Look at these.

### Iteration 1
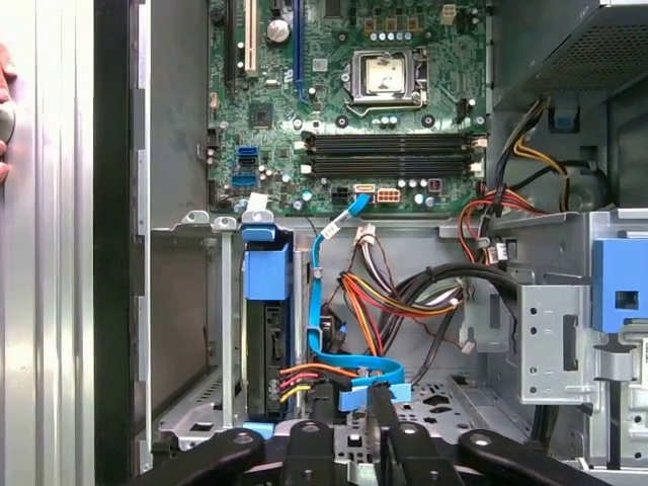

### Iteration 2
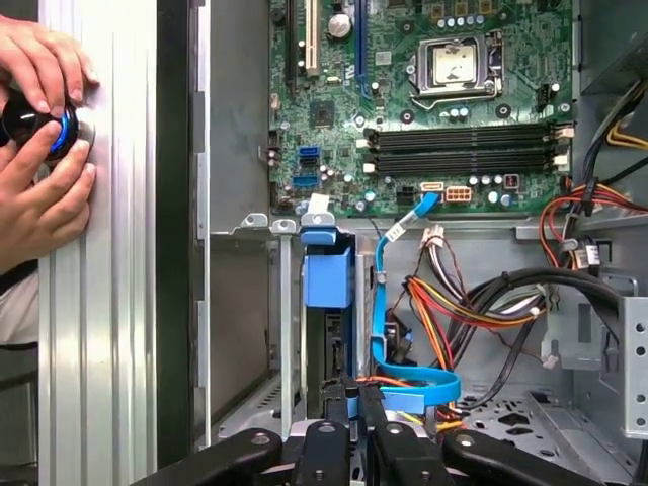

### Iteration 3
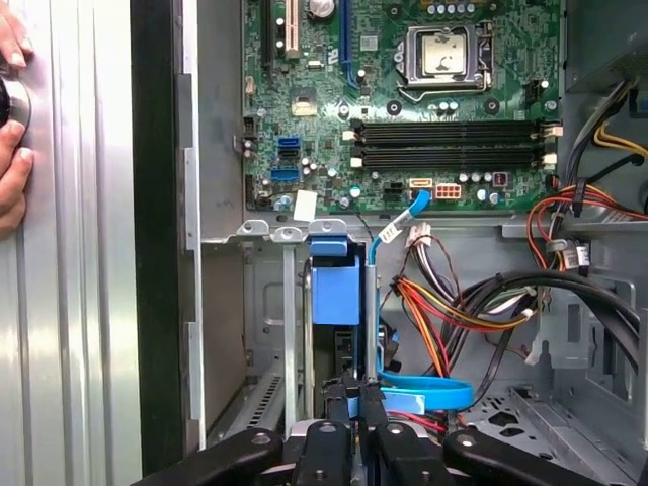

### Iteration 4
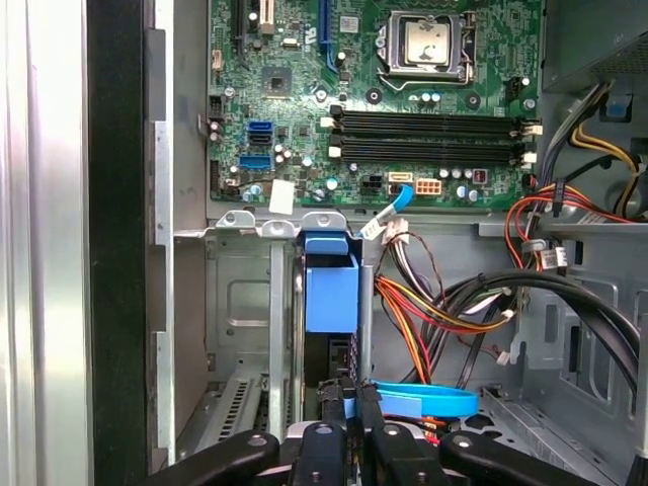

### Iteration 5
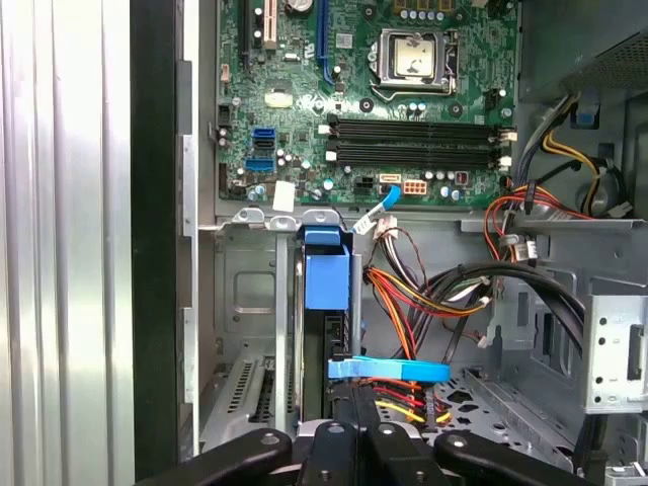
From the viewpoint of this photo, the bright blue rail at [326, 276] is 7.7 inches away.
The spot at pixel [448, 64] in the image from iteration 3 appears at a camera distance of 12.1 inches.
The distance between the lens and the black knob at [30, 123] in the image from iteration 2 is 15.2 inches.
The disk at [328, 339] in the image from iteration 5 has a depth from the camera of 7.9 inches.
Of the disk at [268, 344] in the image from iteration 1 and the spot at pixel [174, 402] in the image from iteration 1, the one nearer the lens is the disk at [268, 344] in the image from iteration 1.
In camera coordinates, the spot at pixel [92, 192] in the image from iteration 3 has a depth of 14.1 inches.
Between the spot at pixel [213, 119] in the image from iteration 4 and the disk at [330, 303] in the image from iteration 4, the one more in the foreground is the disk at [330, 303] in the image from iteration 4.
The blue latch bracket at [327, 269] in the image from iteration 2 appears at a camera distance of 8.0 inches.
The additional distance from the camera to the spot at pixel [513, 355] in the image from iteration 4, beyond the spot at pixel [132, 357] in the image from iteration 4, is 5.1 inches.
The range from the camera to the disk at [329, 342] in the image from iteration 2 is 8.2 inches.
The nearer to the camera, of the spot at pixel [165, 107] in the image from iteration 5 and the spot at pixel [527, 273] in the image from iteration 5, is the spot at pixel [165, 107] in the image from iteration 5.
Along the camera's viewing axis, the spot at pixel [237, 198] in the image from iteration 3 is 12.5 inches out.
